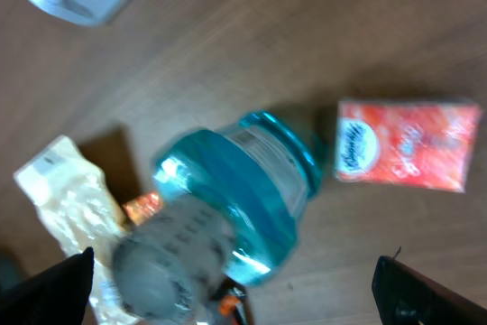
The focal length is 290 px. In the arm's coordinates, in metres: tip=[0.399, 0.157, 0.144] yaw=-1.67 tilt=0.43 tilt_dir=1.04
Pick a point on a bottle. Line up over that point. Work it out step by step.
Bottle: at (244, 167)
Spot straight below the gripper: (231, 269)
Offset right in the picture: about -0.010 m, after correcting for the viewing angle (in raw pixels, the point is right of the landing spot)
Offset up in the picture: about 0.023 m
Picture right, in the arm's axes = (cos(yaw), sin(yaw)) = (cos(-1.67), sin(-1.67)) = (-0.099, -0.995)
Picture up, in the arm's axes = (-sin(yaw), cos(yaw)) = (0.995, -0.099)
Move = offset right * picture right + offset up * picture up = -0.010 * (-0.099, -0.995) + 0.023 * (0.995, -0.099) = (0.024, 0.008) m
New position = tip + move = (0.399, 0.157) + (0.024, 0.008) = (0.423, 0.165) m
Distance to move = sqrt(0.024^2 + 0.008^2) = 0.025 m
Lined up before the move (within 0.02 m)? 0.025 >= 0.02, so no
